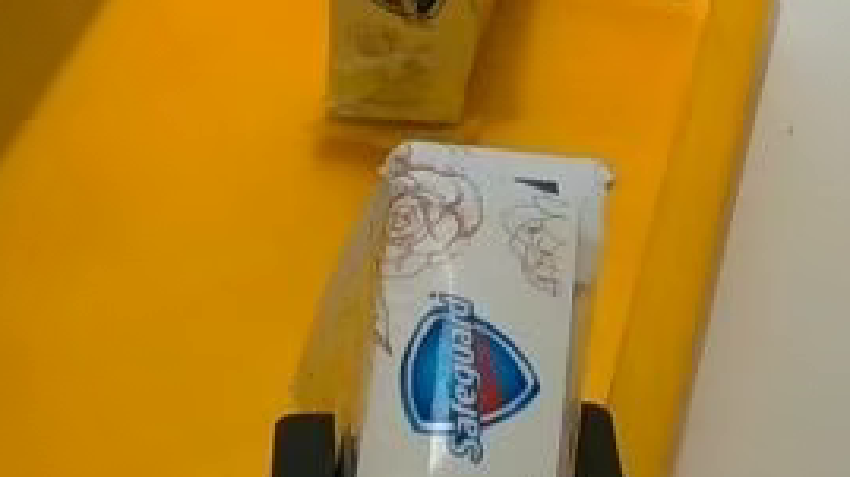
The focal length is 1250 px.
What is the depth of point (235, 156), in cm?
30.5
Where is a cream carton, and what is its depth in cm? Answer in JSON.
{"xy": [485, 238], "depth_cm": 15.6}
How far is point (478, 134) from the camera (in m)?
0.309
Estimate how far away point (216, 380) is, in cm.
27.2
